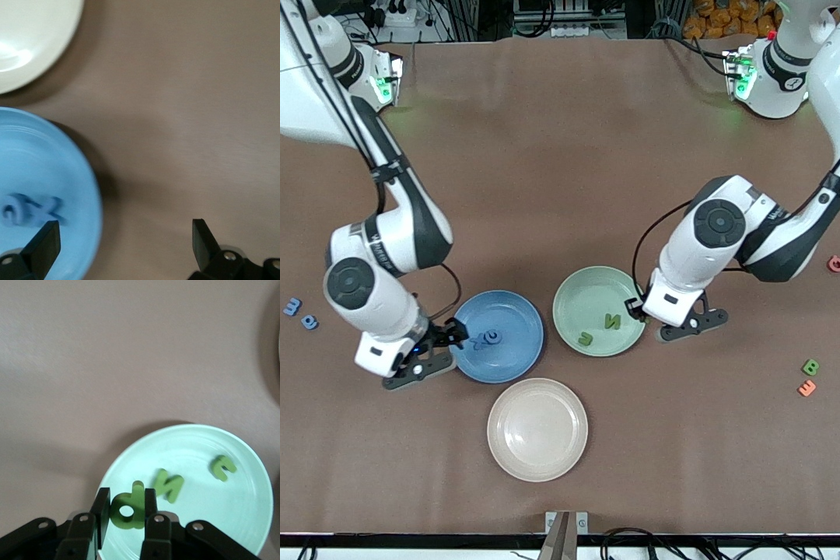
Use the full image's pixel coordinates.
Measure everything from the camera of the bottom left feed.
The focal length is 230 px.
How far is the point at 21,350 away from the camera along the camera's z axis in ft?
0.737

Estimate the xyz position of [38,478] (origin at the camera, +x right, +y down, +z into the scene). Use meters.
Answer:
(-0.107, 0.062, 0.238)

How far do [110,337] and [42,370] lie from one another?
0.077m

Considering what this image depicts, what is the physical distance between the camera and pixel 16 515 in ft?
0.783

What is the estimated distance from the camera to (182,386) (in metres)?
0.250

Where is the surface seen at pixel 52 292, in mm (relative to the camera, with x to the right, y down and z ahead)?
(-86, -127, 224)

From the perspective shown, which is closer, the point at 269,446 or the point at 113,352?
the point at 113,352

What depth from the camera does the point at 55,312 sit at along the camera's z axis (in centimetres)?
22.6

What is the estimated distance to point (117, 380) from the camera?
24.0 cm

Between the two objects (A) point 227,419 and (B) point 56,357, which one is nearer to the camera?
(B) point 56,357

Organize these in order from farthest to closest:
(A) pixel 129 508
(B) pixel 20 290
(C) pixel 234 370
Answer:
(C) pixel 234 370 → (B) pixel 20 290 → (A) pixel 129 508

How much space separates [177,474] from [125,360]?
0.137 metres

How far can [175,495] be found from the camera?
0.251m

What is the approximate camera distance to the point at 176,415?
9.93 inches

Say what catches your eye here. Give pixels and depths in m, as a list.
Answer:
- green letter (127, 505): 0.148 m

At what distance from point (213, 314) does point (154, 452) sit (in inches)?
6.51

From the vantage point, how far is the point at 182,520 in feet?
0.853

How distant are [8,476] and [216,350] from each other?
0.856ft
